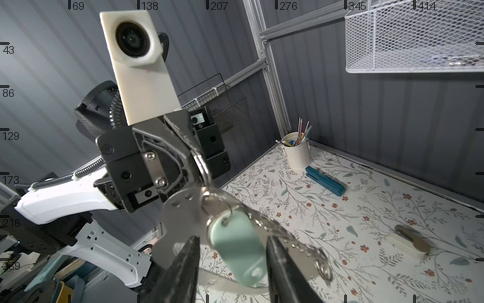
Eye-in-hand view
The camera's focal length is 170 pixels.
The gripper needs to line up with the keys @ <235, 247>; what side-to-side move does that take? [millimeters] Right: 2 millimeters.
